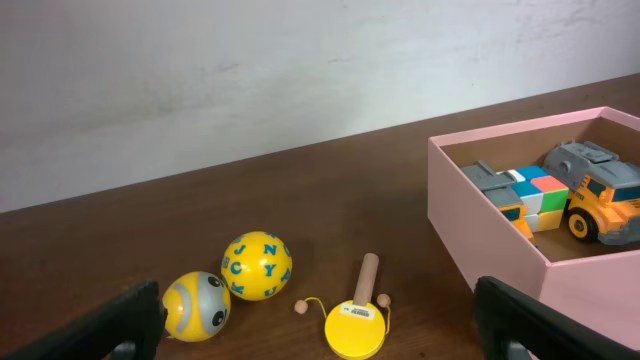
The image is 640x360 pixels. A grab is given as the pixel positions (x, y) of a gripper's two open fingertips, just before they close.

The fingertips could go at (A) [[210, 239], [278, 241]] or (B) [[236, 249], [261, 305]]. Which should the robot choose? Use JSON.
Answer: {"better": "B", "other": "misses"}

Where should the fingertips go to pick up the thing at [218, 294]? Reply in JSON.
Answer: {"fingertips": [[220, 258], [245, 313]]}

